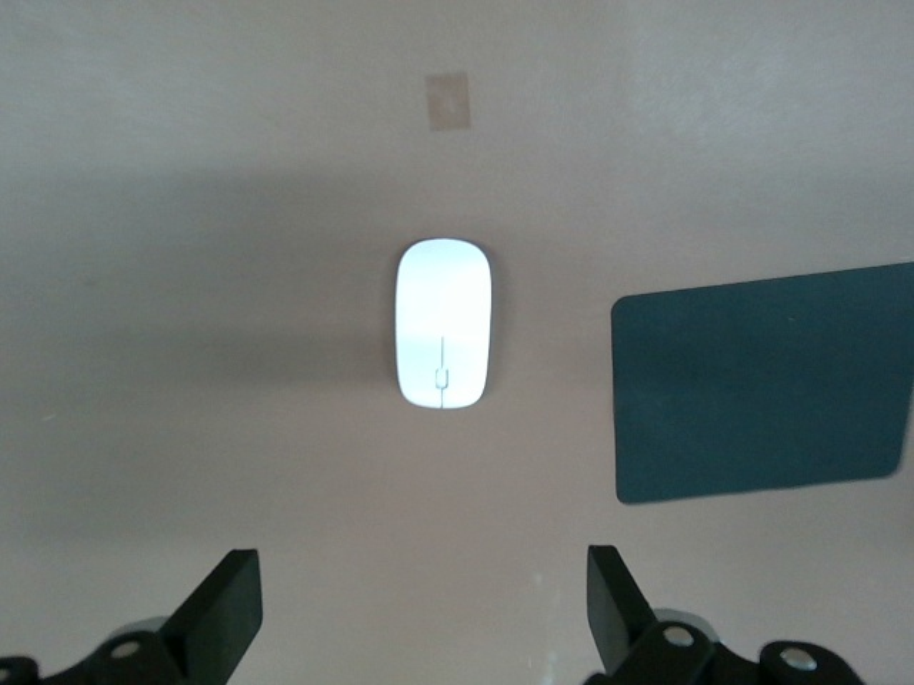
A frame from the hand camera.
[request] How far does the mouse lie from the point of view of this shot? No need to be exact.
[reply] 35 cm
